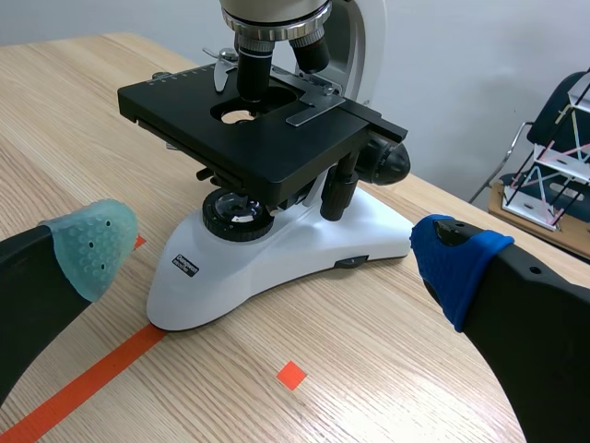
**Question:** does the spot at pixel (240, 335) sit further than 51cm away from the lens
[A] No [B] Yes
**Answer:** A

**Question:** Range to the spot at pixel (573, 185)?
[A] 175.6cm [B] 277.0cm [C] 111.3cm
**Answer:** C

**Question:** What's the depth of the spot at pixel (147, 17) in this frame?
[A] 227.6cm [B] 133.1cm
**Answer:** B

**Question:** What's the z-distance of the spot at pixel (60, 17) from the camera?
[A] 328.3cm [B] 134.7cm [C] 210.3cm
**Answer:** B

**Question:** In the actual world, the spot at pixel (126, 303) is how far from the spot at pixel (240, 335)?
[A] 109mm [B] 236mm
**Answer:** A

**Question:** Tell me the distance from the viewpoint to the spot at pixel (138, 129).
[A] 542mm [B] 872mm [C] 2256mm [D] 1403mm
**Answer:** A

